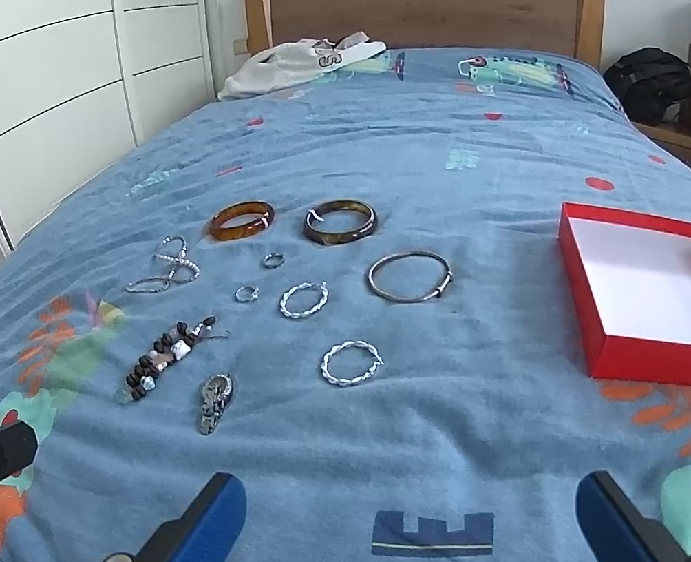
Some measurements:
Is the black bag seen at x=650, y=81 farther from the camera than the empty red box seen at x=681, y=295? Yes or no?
yes

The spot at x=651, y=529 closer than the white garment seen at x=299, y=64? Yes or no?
yes

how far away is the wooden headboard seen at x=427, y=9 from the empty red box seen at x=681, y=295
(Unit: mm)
The distance is about 1695 mm.

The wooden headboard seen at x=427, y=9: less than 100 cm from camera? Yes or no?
no

